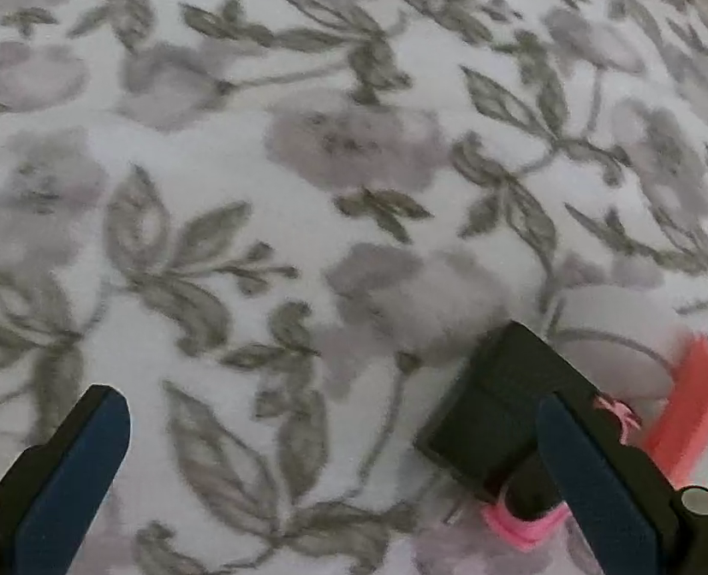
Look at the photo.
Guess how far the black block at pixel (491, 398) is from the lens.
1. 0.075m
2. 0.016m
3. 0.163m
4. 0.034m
3
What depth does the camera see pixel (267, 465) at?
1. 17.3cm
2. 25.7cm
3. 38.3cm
1
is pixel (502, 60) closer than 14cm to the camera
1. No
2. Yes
1
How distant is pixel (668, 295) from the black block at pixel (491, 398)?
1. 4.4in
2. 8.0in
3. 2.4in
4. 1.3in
1
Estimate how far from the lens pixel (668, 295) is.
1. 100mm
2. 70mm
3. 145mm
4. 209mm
4
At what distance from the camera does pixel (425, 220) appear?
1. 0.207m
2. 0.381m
1
